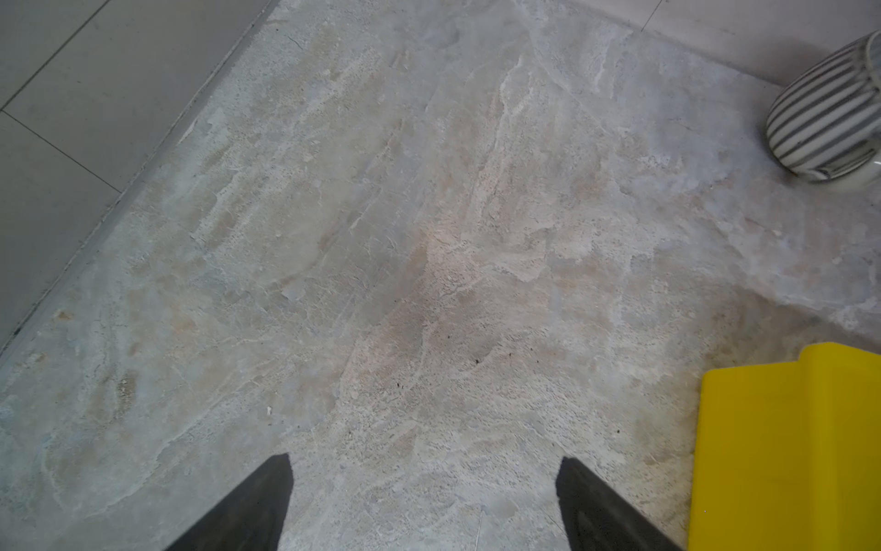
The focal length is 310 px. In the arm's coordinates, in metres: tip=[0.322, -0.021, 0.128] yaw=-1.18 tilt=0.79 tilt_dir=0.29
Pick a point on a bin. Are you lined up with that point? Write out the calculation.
Bin: pixel (787, 453)
Where the gripper would land if lowered vertically: (416, 420)
Offset right in the image ~ 0.190 m
Offset up in the image ~ -0.012 m
Image right, in the arm's axes = (cos(yaw), sin(yaw)) = (cos(-1.18), sin(-1.18)) = (0.381, -0.925)
Image up, in the arm's axes = (-sin(yaw), cos(yaw)) = (0.925, 0.381)
Move = offset right * image right + offset up * image up = 0.190 * (0.381, -0.925) + (-0.012) * (0.925, 0.381) = (0.061, -0.180) m
New position = tip + move = (0.322, -0.021) + (0.061, -0.180) = (0.383, -0.201) m
Distance to move = sqrt(0.061**2 + (-0.180)**2) = 0.190 m
Lined up (within 0.02 m)? 0.190 >= 0.02, so no
